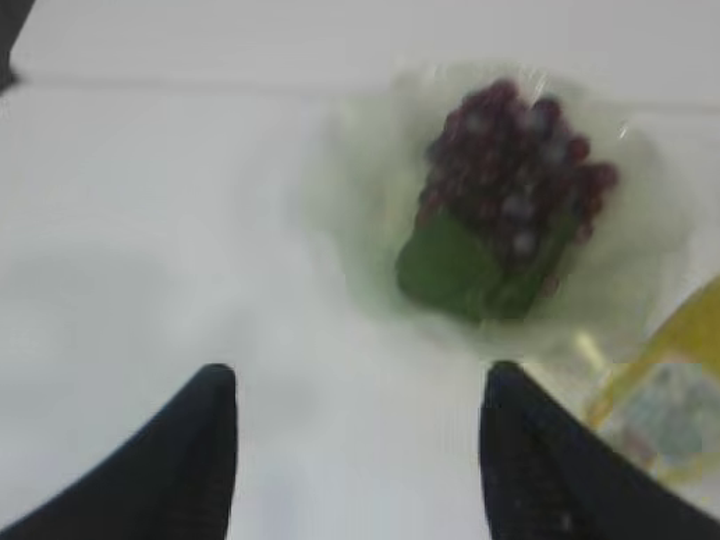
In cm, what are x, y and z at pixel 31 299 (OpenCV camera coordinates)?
(-20.5, 1.8, 42.8)

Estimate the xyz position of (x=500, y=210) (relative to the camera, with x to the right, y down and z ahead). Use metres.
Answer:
(0.079, -0.033, 0.383)

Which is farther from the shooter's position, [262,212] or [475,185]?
[262,212]

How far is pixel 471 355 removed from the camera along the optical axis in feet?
1.349

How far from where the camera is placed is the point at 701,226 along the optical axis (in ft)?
1.519

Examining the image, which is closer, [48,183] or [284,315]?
[284,315]

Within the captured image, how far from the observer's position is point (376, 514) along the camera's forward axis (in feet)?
1.198

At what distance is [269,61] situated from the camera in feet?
1.781

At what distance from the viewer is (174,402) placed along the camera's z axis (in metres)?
0.103

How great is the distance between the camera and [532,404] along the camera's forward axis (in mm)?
102

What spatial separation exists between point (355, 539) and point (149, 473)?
0.298m

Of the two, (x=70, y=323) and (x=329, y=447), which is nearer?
(x=329, y=447)

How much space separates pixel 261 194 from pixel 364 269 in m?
0.099

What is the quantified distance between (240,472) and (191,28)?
0.372 metres

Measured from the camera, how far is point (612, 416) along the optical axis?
329mm

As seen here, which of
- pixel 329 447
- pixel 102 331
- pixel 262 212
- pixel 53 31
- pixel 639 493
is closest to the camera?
pixel 639 493

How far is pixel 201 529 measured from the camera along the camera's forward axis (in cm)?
9.9

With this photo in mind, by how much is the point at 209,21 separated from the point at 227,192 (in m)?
0.186

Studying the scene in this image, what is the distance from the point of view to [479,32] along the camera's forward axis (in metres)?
0.563

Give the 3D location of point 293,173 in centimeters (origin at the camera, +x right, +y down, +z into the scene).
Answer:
(-4.8, -6.9, 48.3)

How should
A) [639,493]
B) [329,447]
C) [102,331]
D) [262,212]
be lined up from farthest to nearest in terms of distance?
1. [262,212]
2. [102,331]
3. [329,447]
4. [639,493]

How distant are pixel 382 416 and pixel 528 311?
0.108 metres

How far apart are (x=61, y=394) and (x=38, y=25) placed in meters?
0.337
